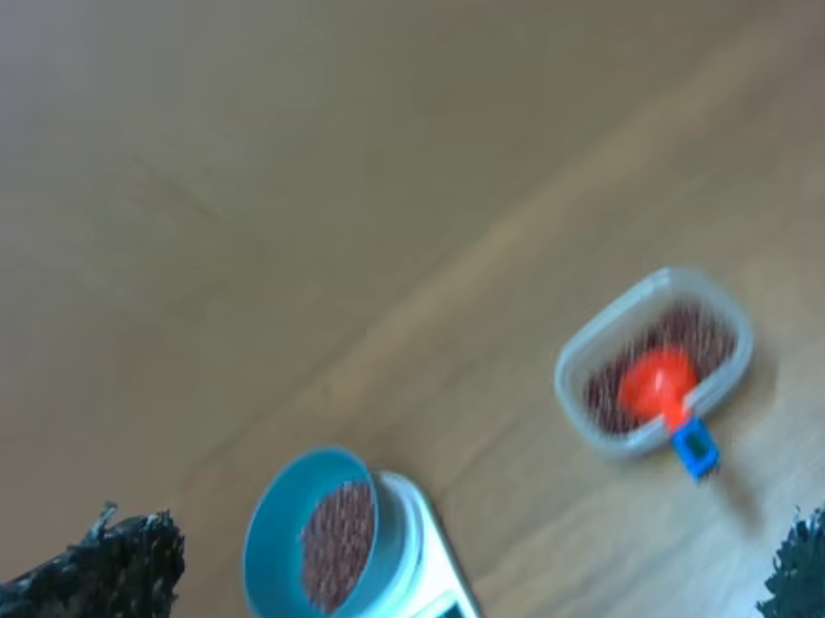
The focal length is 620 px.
1. In this image, is the blue bowl narrower than 8 cm?
A: No
B: Yes
A
2. Please compare the red-orange scoop and the blue bowl and say which is nearer to the camera.
A: the blue bowl
B: the red-orange scoop
B
3. If I drew a straight line from the red-orange scoop seen at (660, 383) to the blue bowl seen at (329, 468), how long would it be?
A: 33.6 cm
B: 48.1 cm
C: 23.4 cm
A
